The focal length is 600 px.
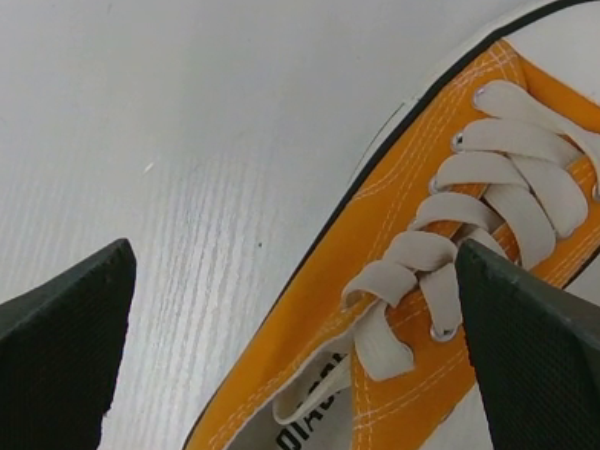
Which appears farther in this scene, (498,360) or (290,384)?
(290,384)

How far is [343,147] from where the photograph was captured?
0.806 ft

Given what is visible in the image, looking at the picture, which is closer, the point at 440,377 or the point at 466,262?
the point at 466,262

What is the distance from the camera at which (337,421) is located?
0.744 feet

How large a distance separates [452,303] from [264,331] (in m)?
0.070

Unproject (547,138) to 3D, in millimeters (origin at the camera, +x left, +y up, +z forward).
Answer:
(-78, 27, 185)

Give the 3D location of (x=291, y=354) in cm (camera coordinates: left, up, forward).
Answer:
(0.3, -4.0, 19.3)

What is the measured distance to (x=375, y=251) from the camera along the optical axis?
19.8 centimetres

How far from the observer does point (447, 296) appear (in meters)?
0.175

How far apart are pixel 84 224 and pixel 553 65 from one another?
0.200 metres

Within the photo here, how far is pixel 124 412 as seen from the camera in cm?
25.9

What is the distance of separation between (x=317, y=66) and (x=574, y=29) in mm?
101

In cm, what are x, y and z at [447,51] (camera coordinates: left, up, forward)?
(-6.0, 7.1, 23.9)

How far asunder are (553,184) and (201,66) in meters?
0.155

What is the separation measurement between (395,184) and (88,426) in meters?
0.125

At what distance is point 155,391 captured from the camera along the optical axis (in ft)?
0.843

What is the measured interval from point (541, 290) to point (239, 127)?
0.170 m

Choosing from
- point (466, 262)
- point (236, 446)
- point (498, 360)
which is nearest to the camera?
point (498, 360)

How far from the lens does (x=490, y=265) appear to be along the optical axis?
4.95 inches

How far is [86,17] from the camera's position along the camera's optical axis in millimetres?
270

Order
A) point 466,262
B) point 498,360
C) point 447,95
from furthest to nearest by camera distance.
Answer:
point 447,95
point 466,262
point 498,360

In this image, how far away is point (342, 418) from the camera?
227 millimetres

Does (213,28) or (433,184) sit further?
(213,28)
